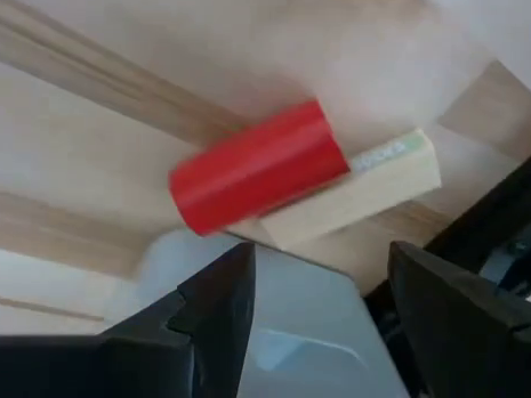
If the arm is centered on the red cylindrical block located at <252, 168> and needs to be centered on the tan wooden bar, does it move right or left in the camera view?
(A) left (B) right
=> B
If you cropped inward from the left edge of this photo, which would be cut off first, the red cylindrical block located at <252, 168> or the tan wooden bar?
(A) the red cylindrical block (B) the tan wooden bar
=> A
